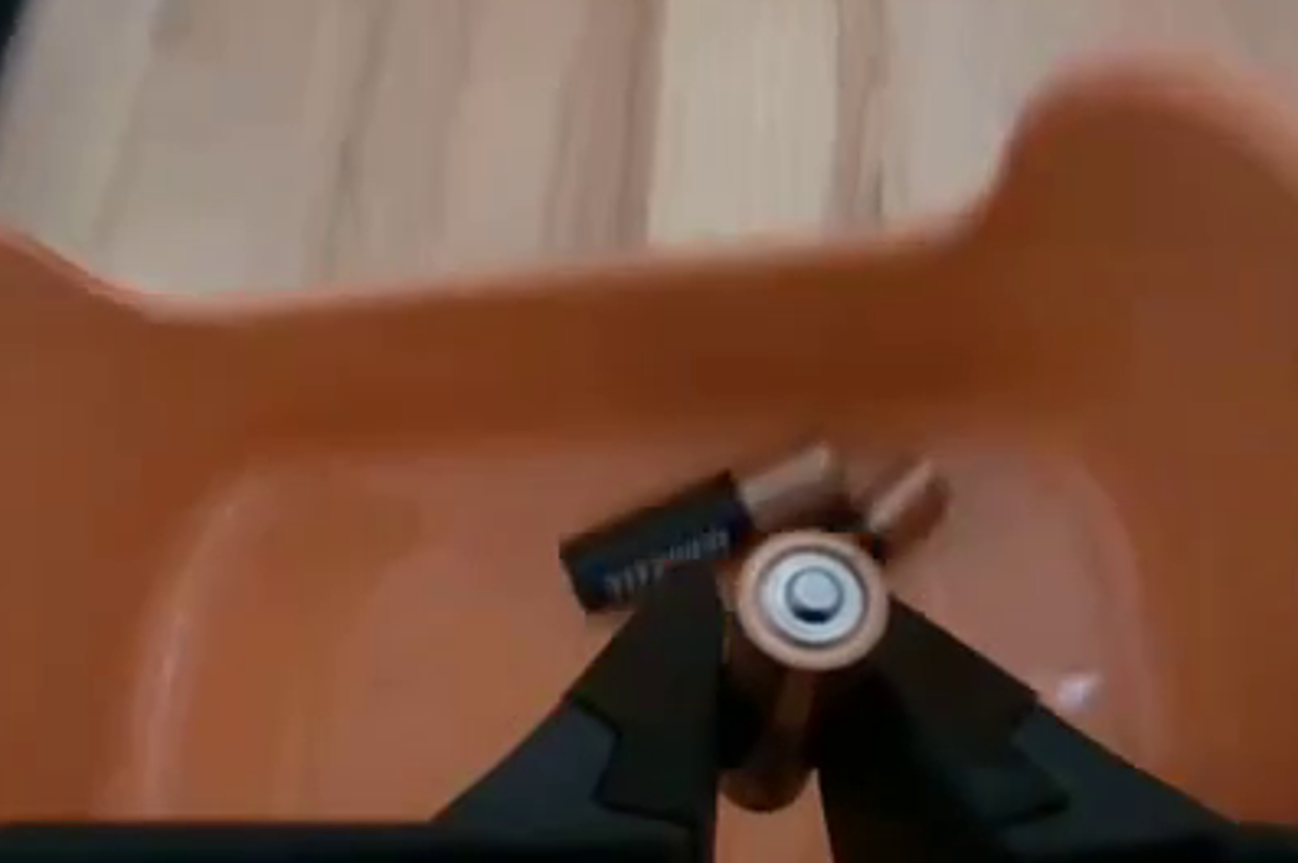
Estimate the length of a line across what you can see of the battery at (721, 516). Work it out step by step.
Actual size ≈ 4.8 cm
Edges: (569, 580), (837, 468)
Size in the image = √((837 − 569)² + (580 − 468)²) = 290 px
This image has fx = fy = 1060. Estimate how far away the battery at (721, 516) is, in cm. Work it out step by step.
Depth = focal length × actual size / size in the image = 1060 × 4.8 / 290 = 17.5 cm
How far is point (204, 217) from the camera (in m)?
0.24
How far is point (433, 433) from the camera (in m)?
0.19
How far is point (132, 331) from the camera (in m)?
0.17
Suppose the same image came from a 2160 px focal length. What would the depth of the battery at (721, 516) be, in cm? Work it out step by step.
Depth = focal length × actual size / size in the image = 2160 × 4.8 / 290 = 35.8 cm
